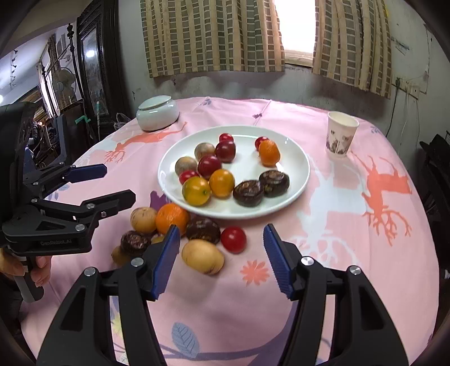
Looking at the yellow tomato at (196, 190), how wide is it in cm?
roughly 3.7 cm
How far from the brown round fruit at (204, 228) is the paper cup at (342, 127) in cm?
roughly 30.3 cm
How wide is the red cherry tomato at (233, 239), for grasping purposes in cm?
roughly 2.8 cm
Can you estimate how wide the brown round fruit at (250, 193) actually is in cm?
roughly 4.2 cm
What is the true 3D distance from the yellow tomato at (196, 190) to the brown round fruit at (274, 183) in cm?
roughly 10.9 cm
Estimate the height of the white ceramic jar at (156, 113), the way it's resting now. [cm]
roughly 7.7 cm
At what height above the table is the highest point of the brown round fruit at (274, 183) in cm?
roughly 2.7 cm
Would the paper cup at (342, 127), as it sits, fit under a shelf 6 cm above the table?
no
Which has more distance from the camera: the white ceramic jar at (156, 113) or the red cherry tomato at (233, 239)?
the white ceramic jar
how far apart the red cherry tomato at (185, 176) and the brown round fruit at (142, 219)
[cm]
roughly 9.3 cm
